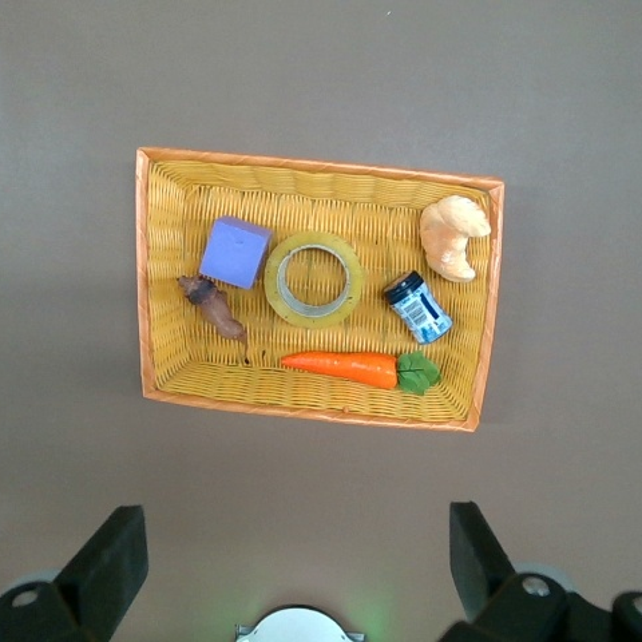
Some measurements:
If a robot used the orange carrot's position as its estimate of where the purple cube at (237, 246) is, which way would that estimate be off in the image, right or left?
right
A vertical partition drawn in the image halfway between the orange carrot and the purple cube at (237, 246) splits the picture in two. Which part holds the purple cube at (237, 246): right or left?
left
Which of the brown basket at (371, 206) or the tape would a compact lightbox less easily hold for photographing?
the brown basket
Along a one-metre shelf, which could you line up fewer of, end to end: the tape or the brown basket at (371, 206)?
the brown basket
